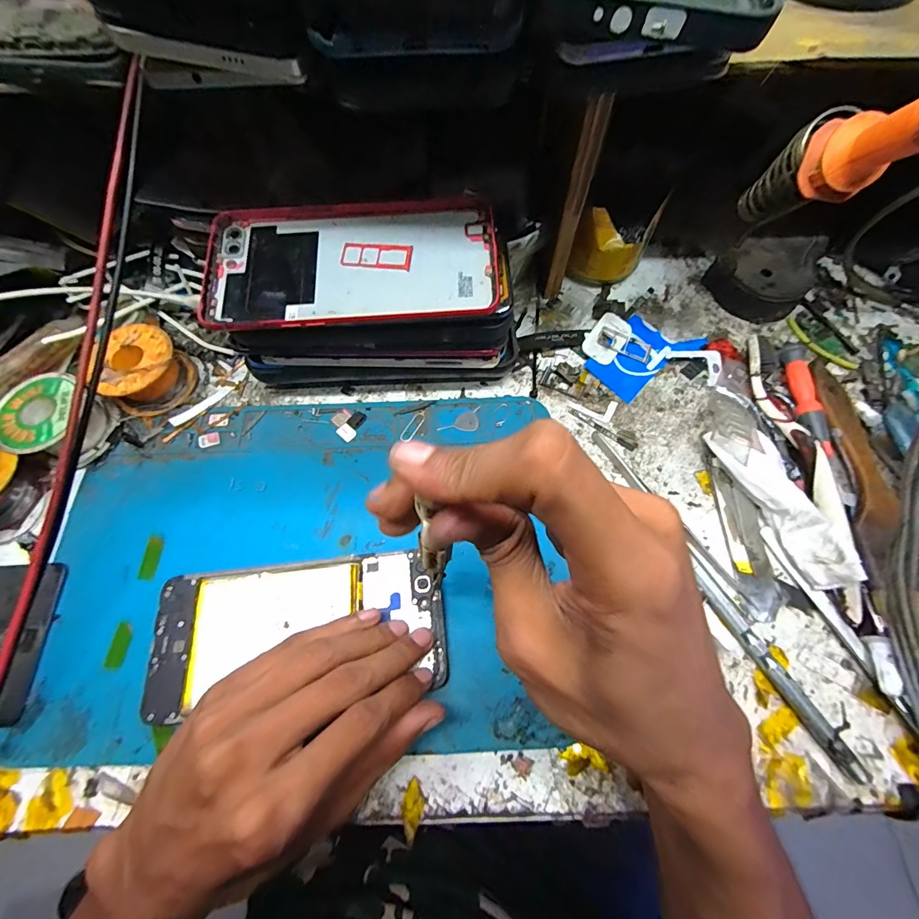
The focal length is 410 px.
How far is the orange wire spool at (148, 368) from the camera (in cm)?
27.3
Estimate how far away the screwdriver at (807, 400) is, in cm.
27.2
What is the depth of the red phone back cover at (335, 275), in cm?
22.2
